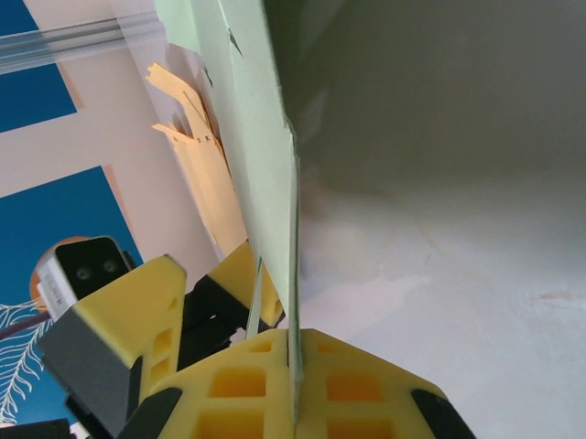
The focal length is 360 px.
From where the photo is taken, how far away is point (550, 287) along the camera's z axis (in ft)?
0.30

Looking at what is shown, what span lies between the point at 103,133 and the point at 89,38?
0.18 m

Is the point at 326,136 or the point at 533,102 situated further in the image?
the point at 326,136

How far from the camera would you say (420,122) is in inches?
4.30

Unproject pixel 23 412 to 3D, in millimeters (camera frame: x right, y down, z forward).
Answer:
(-448, 324, 597)

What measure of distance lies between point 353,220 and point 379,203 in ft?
0.09

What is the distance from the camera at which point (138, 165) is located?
27.42 inches

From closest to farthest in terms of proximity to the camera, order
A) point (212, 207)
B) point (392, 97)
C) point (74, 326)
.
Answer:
point (392, 97)
point (74, 326)
point (212, 207)

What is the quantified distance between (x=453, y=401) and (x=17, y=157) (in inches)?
29.85

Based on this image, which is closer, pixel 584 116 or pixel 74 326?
pixel 584 116

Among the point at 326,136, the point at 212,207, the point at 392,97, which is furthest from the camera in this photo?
the point at 212,207

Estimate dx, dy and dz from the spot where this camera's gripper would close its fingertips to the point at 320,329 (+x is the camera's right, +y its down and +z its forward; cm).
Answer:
(2.2, 5.4, 19.1)

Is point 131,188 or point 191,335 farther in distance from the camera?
point 131,188

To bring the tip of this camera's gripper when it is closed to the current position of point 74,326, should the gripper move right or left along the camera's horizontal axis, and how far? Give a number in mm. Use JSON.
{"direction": "left", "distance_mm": 84}

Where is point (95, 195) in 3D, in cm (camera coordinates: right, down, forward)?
(-36.5, -4.5, 66.8)

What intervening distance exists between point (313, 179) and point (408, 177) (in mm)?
73

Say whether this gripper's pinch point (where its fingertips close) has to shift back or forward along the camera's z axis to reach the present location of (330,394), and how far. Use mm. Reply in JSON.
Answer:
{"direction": "back", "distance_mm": 25}

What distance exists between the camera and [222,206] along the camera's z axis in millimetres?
430

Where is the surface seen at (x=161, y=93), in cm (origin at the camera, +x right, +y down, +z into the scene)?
(-19.2, -18.7, 53.1)

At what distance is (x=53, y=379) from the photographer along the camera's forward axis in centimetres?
61.3

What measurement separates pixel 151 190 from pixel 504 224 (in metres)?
0.69

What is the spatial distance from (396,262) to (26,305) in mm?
695

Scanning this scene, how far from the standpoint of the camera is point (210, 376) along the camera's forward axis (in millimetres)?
67

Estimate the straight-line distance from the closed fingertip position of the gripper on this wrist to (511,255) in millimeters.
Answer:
65

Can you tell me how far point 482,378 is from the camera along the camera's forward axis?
0.13 m

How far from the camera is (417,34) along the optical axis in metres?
0.10

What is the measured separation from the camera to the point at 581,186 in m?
0.08
